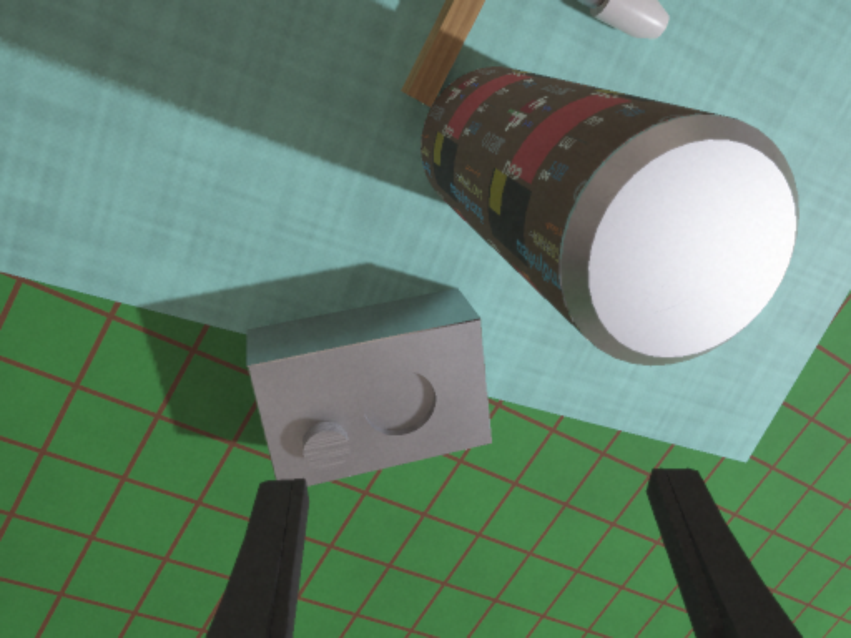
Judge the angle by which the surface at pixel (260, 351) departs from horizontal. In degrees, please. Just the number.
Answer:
90
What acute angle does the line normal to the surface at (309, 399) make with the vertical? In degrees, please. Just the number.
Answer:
0
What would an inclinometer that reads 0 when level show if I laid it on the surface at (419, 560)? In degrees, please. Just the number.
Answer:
0
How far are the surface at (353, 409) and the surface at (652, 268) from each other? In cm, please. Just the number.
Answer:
14
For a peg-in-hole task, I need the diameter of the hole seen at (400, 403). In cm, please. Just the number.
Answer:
3
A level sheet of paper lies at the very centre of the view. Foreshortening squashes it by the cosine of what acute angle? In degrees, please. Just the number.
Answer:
27
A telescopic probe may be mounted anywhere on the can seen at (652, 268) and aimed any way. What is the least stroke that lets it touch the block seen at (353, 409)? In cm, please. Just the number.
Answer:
3
